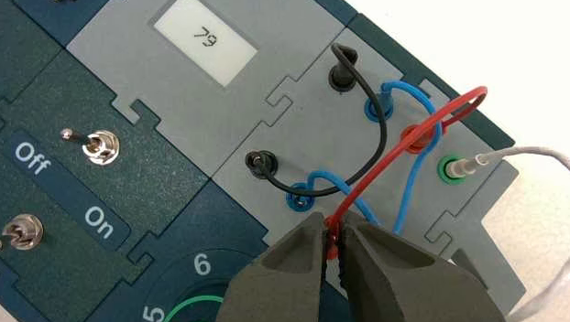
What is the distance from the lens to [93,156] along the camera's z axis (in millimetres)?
186

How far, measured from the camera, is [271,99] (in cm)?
18.8

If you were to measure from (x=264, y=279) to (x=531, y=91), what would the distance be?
174 millimetres

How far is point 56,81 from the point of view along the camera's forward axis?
196 mm

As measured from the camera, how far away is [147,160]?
19.0 centimetres

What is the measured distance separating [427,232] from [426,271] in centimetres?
9.8

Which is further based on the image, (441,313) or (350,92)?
(350,92)

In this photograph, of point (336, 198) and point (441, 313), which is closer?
point (441, 313)

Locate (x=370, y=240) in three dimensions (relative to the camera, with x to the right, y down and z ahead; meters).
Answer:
(0.024, 0.022, 0.108)

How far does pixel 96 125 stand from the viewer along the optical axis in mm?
193

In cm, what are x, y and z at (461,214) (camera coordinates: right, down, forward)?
(8.2, 2.5, 17.7)

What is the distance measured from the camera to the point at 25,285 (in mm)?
190

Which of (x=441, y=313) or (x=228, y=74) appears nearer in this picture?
(x=441, y=313)

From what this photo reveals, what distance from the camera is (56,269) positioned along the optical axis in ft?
0.620

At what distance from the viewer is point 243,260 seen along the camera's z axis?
0.183m

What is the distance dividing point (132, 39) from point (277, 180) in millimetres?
101

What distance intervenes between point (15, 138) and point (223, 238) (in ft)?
0.368

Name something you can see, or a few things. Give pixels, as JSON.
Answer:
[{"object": "red wire", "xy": [399, 143]}]
